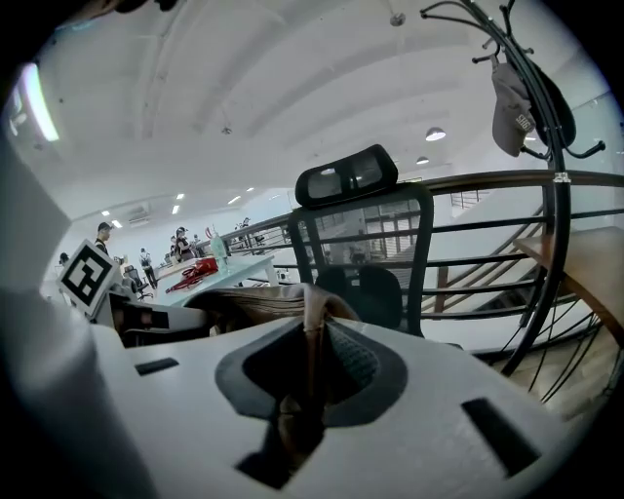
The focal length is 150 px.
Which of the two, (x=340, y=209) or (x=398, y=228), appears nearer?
(x=398, y=228)

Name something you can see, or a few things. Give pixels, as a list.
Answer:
- coat stand [547,118]
- railing [487,185]

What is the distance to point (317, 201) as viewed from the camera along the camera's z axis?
0.524 meters

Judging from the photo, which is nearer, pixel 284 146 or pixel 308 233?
pixel 308 233

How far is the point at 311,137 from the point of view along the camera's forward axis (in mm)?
3553

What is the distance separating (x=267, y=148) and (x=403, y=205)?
169.41 inches

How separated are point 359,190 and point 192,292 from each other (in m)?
0.905

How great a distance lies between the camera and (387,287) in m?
0.414

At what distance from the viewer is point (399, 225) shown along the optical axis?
1.277 ft

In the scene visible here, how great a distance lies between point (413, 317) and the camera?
366mm

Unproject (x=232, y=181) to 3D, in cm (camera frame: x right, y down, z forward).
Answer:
(-217.0, -175.2, 349.8)

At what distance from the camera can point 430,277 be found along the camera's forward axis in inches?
65.48

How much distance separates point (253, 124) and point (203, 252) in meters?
3.107

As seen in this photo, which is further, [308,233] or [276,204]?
[276,204]

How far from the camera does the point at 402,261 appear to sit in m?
0.390

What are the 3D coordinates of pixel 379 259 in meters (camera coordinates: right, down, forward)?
(0.206, 0.041, 0.427)

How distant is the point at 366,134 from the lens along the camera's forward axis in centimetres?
331.7

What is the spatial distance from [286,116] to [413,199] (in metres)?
3.842
